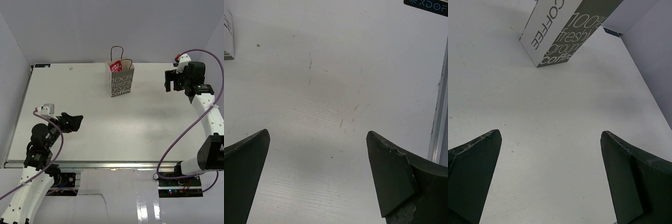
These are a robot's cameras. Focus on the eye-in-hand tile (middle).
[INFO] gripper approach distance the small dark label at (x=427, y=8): 36.0 cm
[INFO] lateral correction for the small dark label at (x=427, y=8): Right
